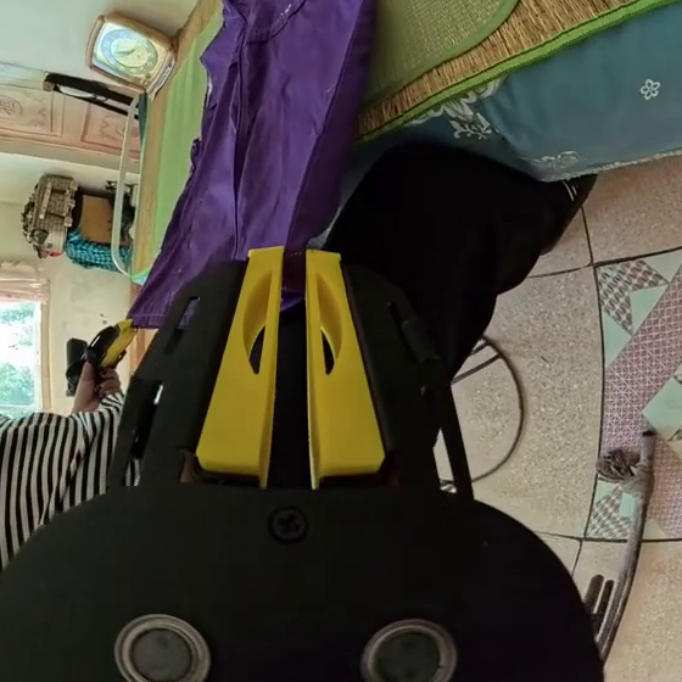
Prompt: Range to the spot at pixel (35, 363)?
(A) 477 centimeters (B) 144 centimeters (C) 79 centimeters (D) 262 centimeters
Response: D

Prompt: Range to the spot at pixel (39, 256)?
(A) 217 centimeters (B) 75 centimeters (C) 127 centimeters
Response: A

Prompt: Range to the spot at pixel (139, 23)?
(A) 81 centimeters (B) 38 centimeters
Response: A

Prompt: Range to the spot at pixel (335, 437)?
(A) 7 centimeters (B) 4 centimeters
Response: A

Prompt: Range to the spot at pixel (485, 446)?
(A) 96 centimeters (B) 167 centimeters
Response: A

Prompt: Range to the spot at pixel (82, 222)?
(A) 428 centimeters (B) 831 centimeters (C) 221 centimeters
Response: C

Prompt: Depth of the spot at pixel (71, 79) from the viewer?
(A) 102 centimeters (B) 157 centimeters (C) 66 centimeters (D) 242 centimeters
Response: A

